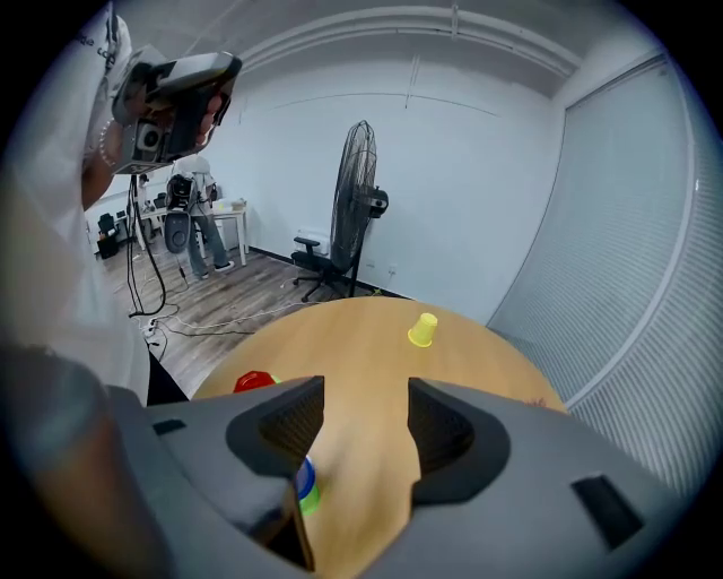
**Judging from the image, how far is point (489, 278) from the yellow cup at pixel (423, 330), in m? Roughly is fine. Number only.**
1.48

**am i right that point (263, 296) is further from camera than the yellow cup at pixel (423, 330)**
Yep

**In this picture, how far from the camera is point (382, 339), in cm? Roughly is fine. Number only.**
45

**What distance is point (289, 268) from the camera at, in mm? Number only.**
2264

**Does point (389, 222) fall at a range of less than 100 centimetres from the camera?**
Nope

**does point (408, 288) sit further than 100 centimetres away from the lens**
Yep

